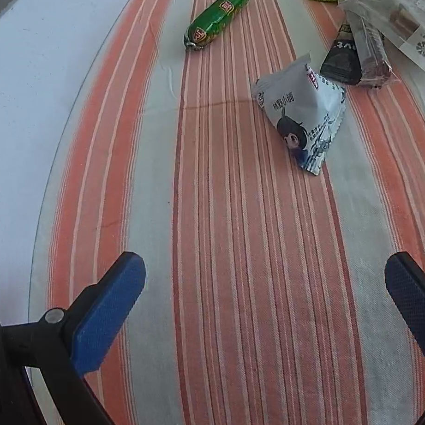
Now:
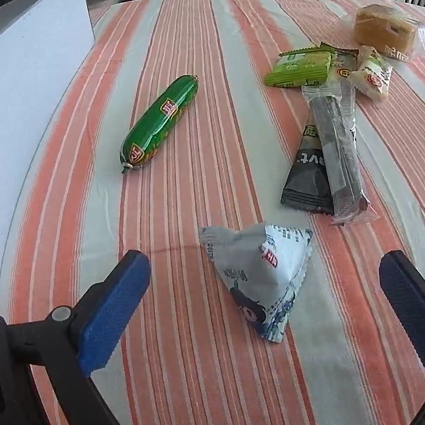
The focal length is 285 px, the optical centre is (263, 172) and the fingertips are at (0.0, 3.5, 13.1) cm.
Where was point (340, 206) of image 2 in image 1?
[367, 70]
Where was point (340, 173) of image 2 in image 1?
[366, 49]
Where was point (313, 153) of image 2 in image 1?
[347, 42]
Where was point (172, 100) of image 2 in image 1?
[229, 1]
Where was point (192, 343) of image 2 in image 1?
[239, 171]
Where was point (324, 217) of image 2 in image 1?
[355, 85]
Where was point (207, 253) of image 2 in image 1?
[258, 102]
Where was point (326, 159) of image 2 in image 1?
[356, 44]
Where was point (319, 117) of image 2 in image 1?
[351, 18]
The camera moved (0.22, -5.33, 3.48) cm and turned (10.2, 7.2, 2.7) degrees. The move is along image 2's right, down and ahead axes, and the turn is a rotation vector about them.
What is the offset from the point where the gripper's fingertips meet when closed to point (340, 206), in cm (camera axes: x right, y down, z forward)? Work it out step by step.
Same point in image 1: (367, 70)
Lens distortion: too large to triangulate
Depth ≈ 13.9 cm
Right of the camera ≈ 3.9 cm
Down from the camera ≈ 1.7 cm
Offset = (right, down, depth) - fingertips = (3.9, 1.7, 13.9) - (0.0, 3.5, 13.1) = (3.9, -1.8, 0.8) cm
Between the fingers? maybe
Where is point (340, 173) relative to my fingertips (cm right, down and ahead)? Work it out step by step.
Same point in image 1: (366, 49)
Lens distortion: too large to triangulate
Depth ≈ 14.9 cm
Right of the camera = (x - centre x) * depth / focal length = (340 - 263) * 14.9 / 285 = 4.0 cm
Down from the camera = (y - centre y) * depth / focal length = (173 - 172) * 14.9 / 285 = 0.1 cm
Offset = (right, down, depth) - fingertips = (4.0, 0.1, 14.9) - (0.0, 3.5, 13.1) = (4.0, -3.4, 1.8) cm
Between the fingers? no
